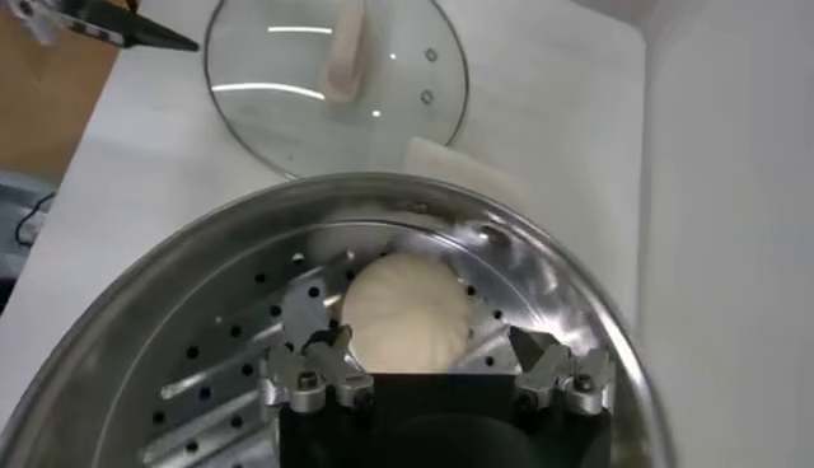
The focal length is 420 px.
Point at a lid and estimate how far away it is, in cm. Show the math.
Position in the image: (281, 42)
Endpoints: (210, 88), (467, 88)
Span in pixels = 467 - 210 = 257 px
Actual span: about 27.5 cm
Depth = focal length * actual span / span in pixels = 420 * 27.5 / 257 = 44.9 cm
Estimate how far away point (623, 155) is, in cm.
51.2
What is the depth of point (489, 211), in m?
0.227
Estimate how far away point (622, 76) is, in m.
0.540
